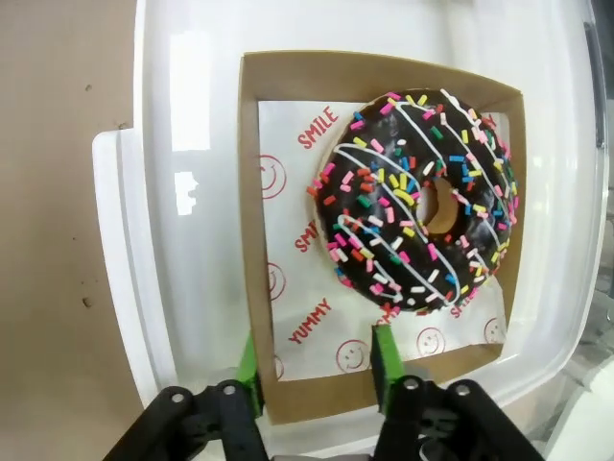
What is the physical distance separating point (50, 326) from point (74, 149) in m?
0.09

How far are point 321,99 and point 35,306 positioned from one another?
0.540 feet

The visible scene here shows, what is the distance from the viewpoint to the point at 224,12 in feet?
0.39

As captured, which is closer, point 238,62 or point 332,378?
point 238,62

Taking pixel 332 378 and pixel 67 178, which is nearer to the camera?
pixel 67 178

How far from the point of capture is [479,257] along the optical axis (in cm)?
13.0

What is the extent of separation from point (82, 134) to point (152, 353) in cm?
9.6

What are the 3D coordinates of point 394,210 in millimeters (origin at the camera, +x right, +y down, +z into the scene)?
(30, -9, 117)

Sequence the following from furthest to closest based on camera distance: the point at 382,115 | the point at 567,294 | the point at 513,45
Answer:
the point at 567,294, the point at 513,45, the point at 382,115

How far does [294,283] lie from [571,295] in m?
0.22

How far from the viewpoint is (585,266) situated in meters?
0.20

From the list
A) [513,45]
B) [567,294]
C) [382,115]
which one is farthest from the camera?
[567,294]

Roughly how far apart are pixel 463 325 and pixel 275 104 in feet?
0.48

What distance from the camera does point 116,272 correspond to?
0.366 ft

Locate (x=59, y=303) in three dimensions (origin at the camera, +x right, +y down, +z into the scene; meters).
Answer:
(-0.117, 0.031, 0.132)

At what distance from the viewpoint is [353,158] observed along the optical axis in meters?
0.12

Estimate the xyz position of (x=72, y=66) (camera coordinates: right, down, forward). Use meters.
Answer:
(-0.102, -0.074, 0.112)

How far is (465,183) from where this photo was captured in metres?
0.13

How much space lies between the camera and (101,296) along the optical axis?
0.450ft

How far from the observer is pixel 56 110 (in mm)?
115

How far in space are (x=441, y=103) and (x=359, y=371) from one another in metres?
0.13

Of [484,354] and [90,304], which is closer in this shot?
[90,304]

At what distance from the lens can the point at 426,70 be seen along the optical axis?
11.8cm
